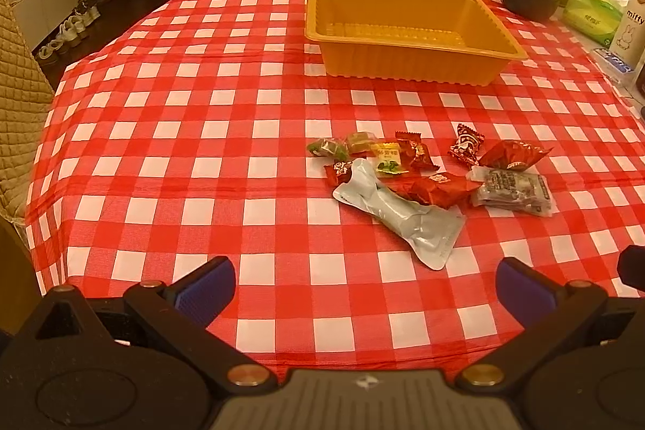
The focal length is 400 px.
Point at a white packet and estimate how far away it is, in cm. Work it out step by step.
Position in the image: (431, 229)
Endpoints: (351, 177), (454, 245)
Size in the image = √((454 − 351)² + (245 − 177)²) = 123 px
True size ≈ 10.5 cm
Distance from the camera = focal length × true size ÷ size in the image = 400 × 10.5 ÷ 123 = 34.1 cm
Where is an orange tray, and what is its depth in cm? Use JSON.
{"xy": [425, 32], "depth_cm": 61.2}
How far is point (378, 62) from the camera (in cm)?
46.6
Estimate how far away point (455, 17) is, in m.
0.61
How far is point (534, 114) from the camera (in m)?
0.49
